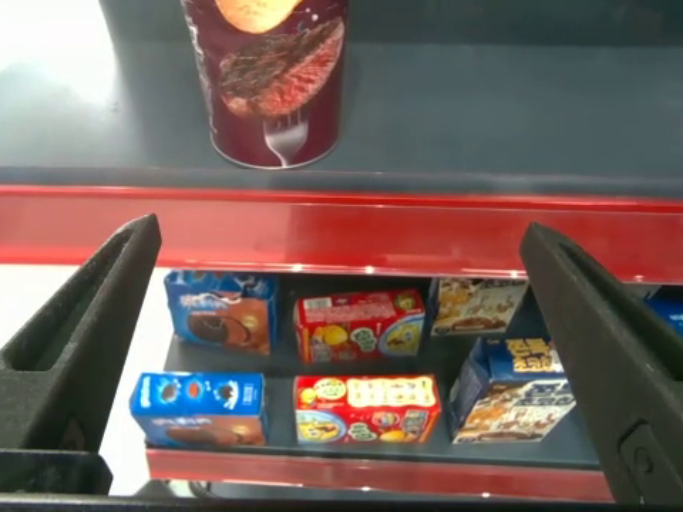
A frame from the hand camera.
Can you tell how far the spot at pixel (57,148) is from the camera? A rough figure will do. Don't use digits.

twenty-two centimetres

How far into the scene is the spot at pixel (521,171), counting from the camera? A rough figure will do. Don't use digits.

twenty-two centimetres

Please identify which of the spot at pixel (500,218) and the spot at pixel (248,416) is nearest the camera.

the spot at pixel (500,218)

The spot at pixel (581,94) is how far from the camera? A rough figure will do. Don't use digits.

twenty-seven centimetres

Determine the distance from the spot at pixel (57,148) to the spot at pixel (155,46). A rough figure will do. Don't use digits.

eleven centimetres

